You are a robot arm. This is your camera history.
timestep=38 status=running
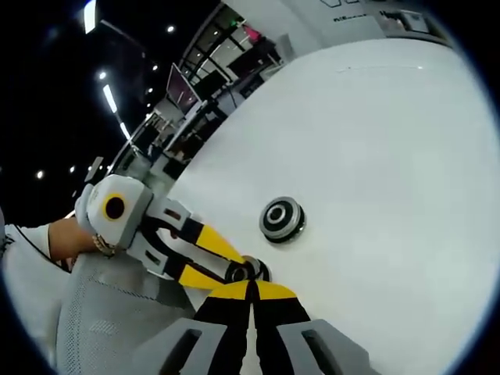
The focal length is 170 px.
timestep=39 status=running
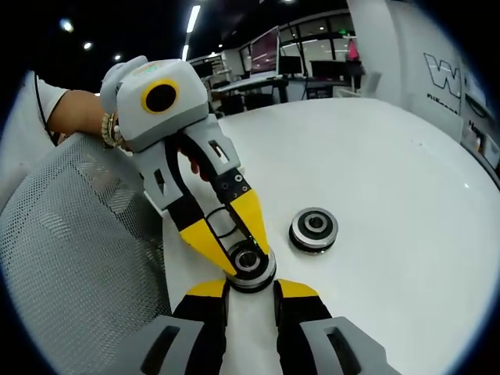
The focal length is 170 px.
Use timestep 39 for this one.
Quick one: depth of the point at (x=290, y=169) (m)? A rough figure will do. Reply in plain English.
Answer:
Somewhere near 0.22 m.
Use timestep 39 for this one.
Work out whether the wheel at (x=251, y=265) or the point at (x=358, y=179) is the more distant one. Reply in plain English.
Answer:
I'd go with the point at (x=358, y=179).
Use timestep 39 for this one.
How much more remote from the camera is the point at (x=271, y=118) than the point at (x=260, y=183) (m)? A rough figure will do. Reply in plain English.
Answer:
Depth difference is 0.21 m.
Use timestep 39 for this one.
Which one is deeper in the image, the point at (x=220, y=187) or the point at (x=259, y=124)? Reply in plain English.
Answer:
The more distant is the point at (x=259, y=124).
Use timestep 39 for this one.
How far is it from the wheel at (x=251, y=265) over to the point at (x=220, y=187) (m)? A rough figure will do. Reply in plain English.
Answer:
About 0.06 m, straight-line.
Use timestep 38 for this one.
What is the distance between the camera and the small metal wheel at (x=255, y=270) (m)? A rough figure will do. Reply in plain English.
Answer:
Roughly 0.13 m.
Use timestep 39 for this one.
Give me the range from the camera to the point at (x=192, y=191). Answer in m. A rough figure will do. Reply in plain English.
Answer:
About 0.23 m from the camera.
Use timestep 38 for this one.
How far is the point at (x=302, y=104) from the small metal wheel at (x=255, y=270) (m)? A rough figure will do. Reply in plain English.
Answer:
roughly 0.31 m
